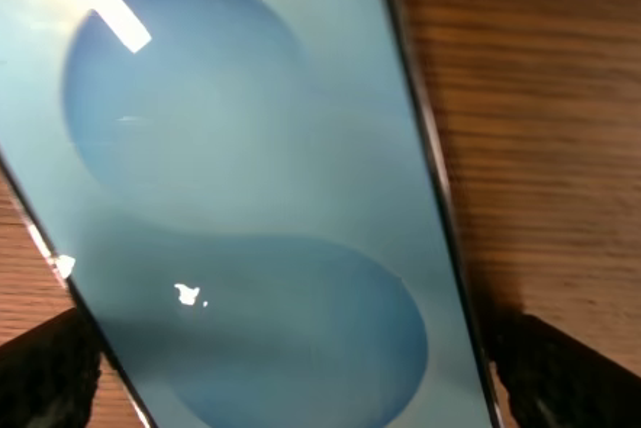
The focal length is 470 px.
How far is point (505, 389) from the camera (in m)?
0.098
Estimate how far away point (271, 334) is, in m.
0.094
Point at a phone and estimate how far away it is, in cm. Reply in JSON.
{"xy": [166, 38], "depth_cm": 7.5}
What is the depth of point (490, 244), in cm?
8.7
